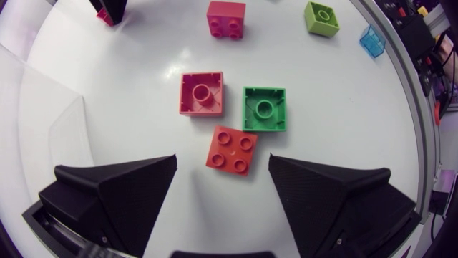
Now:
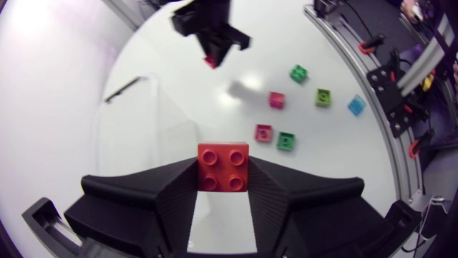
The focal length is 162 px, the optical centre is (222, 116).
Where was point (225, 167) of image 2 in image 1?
moved
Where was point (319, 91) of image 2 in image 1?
[314, 7]
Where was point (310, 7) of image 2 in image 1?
out of view
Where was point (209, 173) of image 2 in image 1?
moved
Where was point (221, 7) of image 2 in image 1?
out of view
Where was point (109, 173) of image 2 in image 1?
out of view
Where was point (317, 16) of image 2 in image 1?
out of view
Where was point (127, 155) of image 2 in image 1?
[15, 176]
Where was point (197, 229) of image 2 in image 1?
out of view
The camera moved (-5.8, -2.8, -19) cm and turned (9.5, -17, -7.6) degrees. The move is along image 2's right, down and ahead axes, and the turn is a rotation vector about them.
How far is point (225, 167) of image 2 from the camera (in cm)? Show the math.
Match in image 1: it moved, so can't triangulate
Estimated depth ≈ 10.1 cm
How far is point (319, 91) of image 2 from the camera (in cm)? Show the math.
Match in image 1: (314, 7)
Lens distortion: too large to triangulate
Estimated depth ≈ 29.6 cm
